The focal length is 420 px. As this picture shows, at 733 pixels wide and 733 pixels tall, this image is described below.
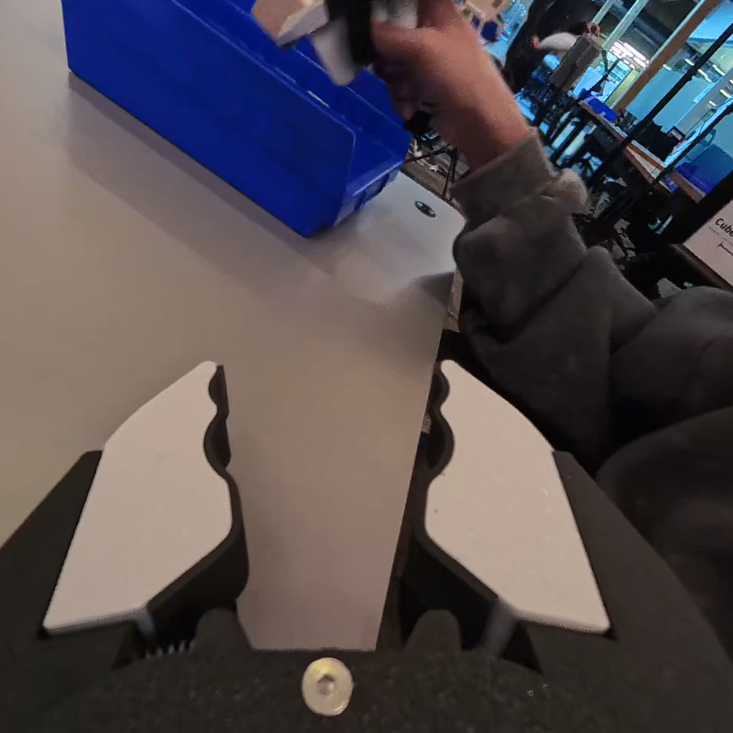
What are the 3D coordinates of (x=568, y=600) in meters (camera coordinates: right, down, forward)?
(0.030, 0.035, 0.062)

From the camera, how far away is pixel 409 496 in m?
0.286

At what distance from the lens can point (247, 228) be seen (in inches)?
14.29

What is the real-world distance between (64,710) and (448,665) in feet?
0.146

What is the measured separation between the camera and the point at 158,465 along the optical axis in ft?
0.267

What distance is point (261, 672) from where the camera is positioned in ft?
0.153

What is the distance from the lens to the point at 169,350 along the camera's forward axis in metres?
0.240

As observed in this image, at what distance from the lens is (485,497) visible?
0.079 meters

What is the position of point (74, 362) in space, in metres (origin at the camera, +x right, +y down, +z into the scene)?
(-0.151, -0.001, 0.205)

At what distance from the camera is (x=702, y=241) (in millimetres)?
589

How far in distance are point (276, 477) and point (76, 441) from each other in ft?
0.320

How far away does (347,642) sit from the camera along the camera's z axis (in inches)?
7.31

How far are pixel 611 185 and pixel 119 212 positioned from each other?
4.542 metres

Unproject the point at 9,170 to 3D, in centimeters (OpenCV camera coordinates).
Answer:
(-23.6, -12.7, 26.8)

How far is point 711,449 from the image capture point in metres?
0.285

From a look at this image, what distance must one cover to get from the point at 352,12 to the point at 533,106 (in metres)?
4.196

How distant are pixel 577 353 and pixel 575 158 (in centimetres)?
528.5
